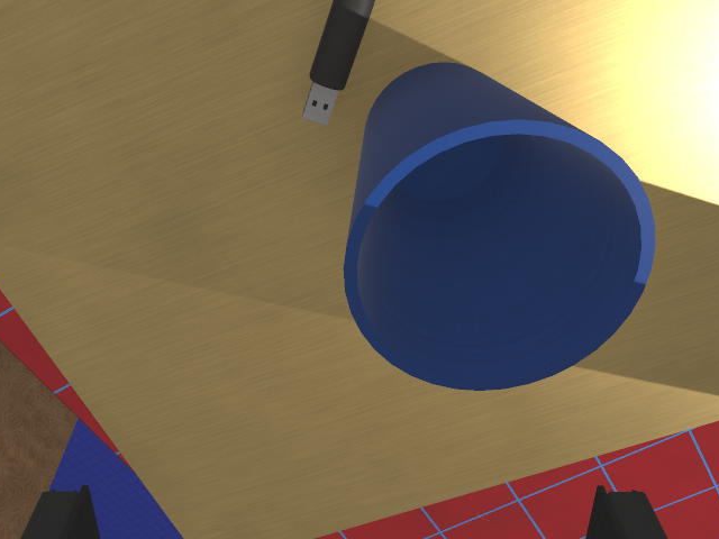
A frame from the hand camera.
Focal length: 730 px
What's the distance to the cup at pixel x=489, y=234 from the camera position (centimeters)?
22.5 cm
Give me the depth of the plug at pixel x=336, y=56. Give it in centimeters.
21.2 cm
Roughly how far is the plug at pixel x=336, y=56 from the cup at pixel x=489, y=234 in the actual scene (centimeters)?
7.0 cm
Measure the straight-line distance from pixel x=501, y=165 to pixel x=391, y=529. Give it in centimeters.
18.0 cm
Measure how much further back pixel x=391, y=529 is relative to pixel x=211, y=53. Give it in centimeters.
11.0 cm
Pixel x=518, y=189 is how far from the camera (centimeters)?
22.5 cm
